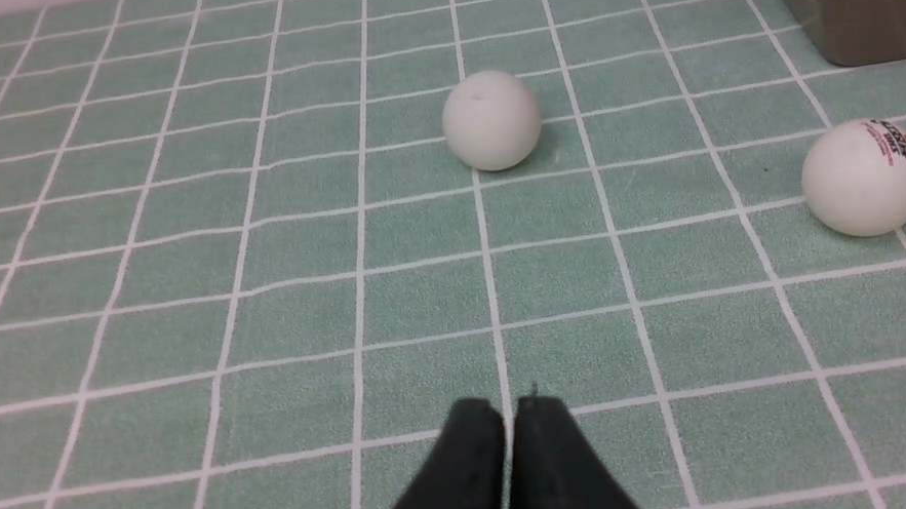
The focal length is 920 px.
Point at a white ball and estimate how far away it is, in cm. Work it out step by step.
Location: (867, 163)
Endpoints: (865, 119), (865, 236)
Size in the image = 236 - 119 = 117 px
Physical size: about 4.0 cm
Depth = focal length * physical size / size in the image = 920 * 4.0 / 117 = 31.5 cm
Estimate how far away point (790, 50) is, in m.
0.422
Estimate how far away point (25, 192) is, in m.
0.420
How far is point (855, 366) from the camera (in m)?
0.286
